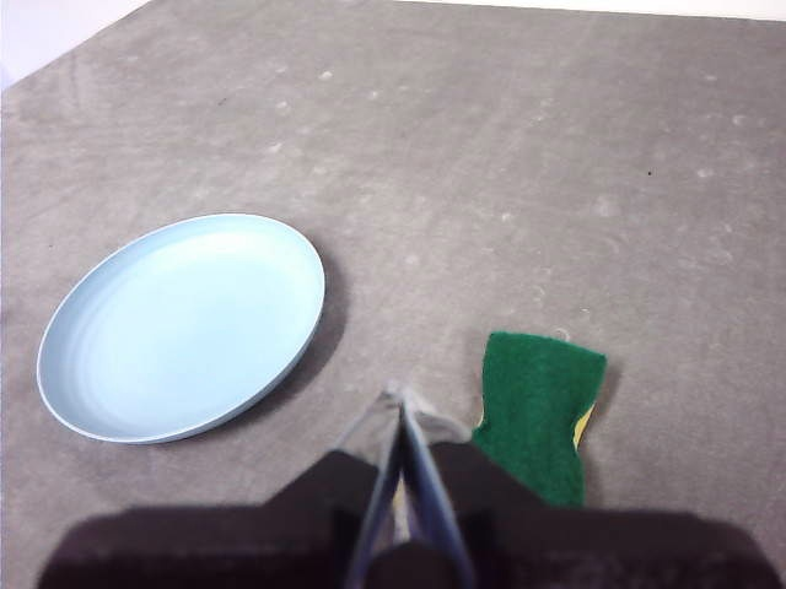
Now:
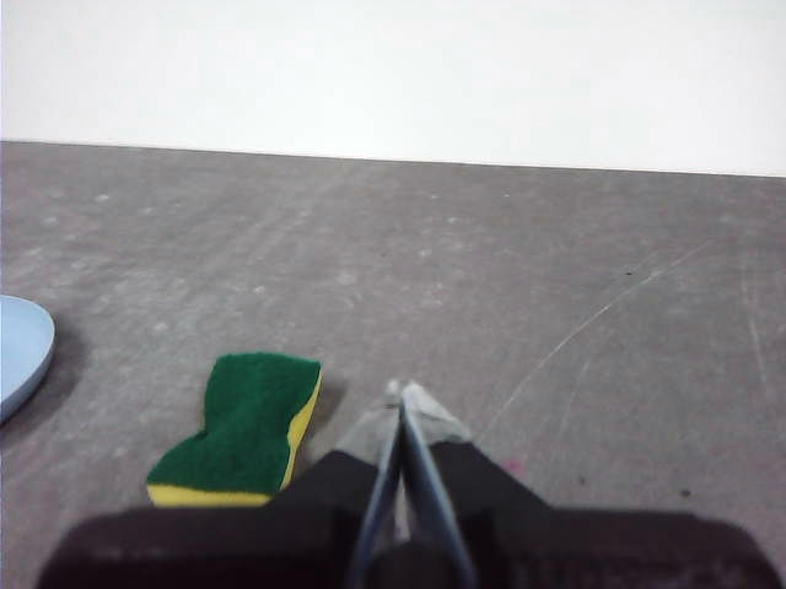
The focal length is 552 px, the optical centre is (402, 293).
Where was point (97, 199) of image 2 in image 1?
[321, 77]
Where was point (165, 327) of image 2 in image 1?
[416, 260]
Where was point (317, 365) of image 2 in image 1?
[601, 357]
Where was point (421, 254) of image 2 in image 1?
[701, 176]
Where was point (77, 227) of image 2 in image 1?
[310, 117]
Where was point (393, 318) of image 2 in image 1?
[670, 274]
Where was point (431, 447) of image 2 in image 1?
on the gripper
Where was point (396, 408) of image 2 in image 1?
on the gripper
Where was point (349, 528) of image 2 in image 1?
on the gripper
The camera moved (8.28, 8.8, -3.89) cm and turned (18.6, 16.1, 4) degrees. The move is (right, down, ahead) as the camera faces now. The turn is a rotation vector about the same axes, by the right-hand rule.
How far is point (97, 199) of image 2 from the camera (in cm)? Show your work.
In image 1: (321, 77)
Lens distortion: small
With the camera's turn undone = (321, 77) rotated by (-18.6, -16.1, -4) degrees = (153, 269)
Shift in y = 269 - 199 = 70 px
Pixels from centre = 269 - 293 = -24 px
Depth = (focal length * move down - pixels from centre * move ahead) / shift = (552 * 8.8 - (-24) * (-3.89)) / 70 = (4857.6 - 93.36) / 70 = 4764.24 / 70 = 68.1 cm
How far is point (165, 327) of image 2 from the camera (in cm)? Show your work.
In image 1: (416, 260)
Lens distortion: small
With the camera's turn undone = (416, 260) rotated by (-18.6, -16.1, -4) degrees = (258, 451)
Shift in y = 451 - 327 = 124 px
Pixels from centre = 451 - 293 = 158 px
Depth = (focal length * move down - pixels from centre * move ahead) / shift = (552 * 8.8 - 158 * (-3.89)) / 124 = (4857.6 - (-614.62)) / 124 = 5472.22 / 124 = 44.1 cm
